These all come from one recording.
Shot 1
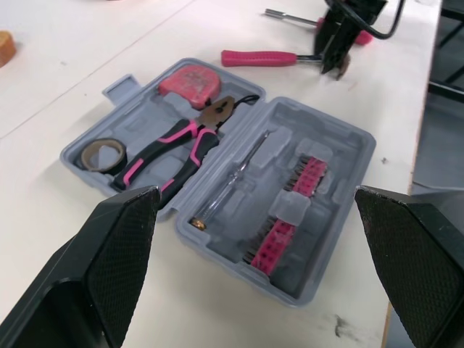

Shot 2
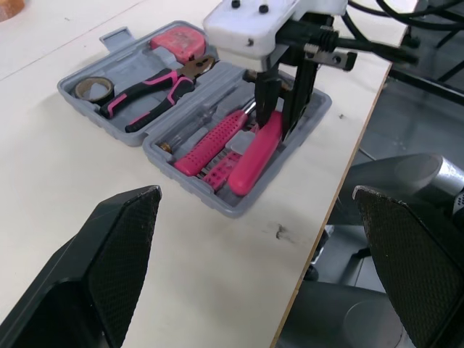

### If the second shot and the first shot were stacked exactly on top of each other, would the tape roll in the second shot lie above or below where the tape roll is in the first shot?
Above.

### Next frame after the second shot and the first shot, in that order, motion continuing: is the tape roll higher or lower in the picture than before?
Lower.

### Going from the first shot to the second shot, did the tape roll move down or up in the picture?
Up.

